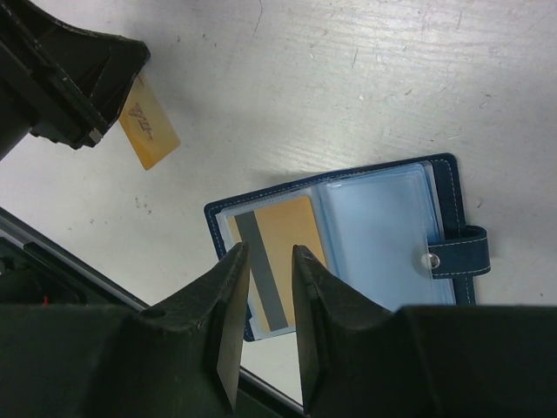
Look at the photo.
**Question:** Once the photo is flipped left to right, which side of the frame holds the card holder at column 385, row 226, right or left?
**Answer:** left

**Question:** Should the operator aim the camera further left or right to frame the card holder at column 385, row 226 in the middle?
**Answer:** right

